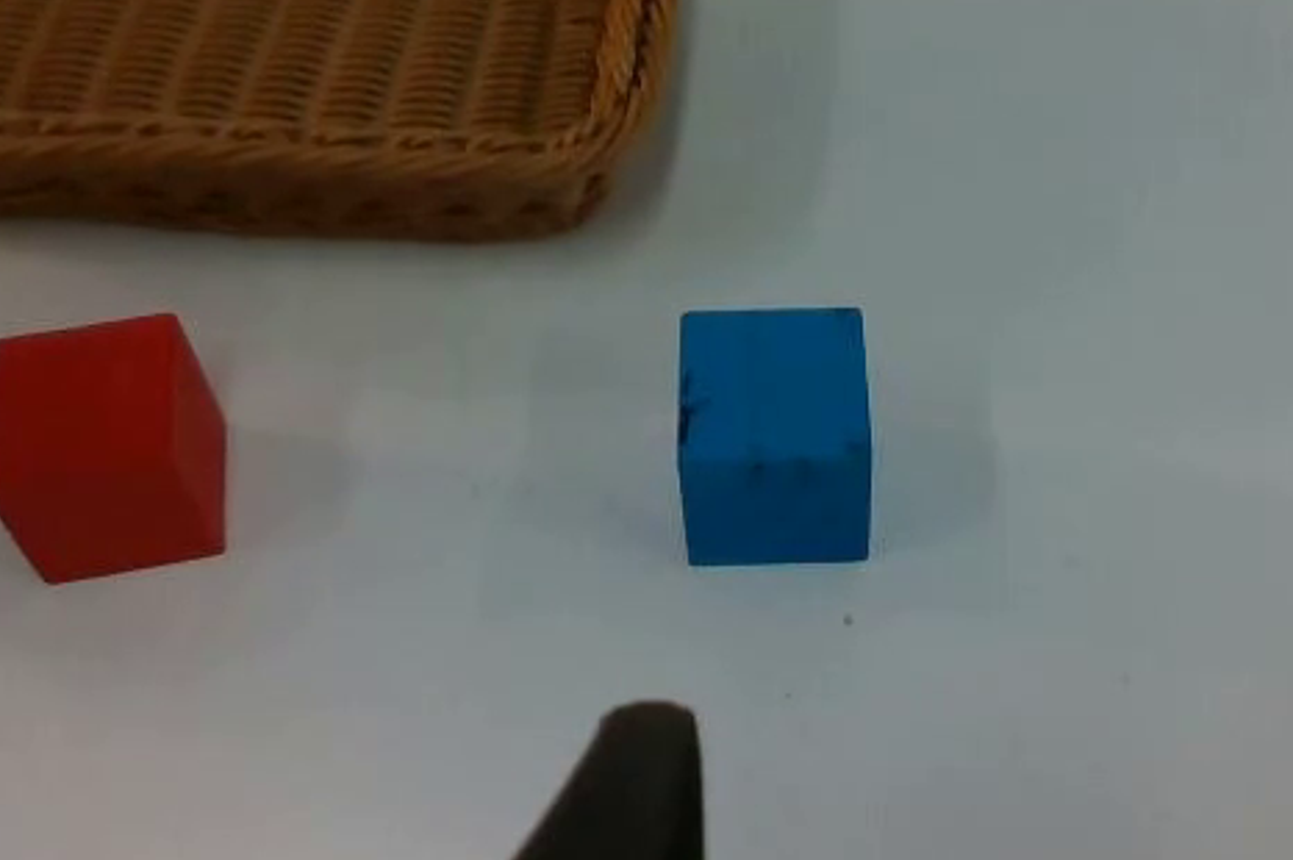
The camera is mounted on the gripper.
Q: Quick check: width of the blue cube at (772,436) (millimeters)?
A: about 49 millimeters
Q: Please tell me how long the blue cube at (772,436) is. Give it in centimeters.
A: about 6.9 centimeters
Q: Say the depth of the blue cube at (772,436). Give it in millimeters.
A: about 422 millimeters
